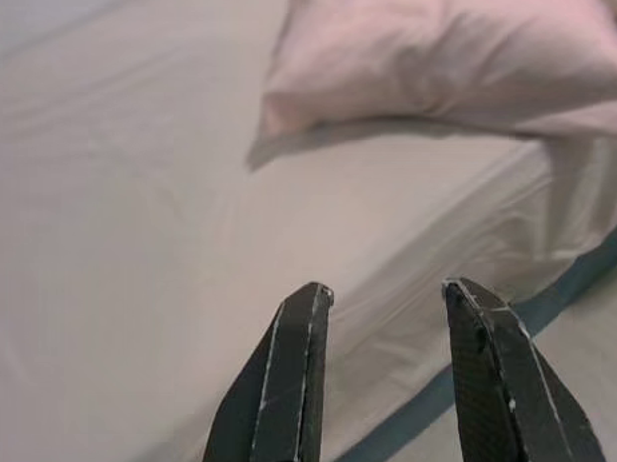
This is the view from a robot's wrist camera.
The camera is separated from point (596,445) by 7 cm.
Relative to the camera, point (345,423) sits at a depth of 62 cm.
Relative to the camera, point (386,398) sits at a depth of 64 cm.
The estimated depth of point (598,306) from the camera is 95 cm.
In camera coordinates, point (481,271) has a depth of 62 cm.
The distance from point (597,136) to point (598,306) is 51 cm.
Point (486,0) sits 56 cm from the camera.
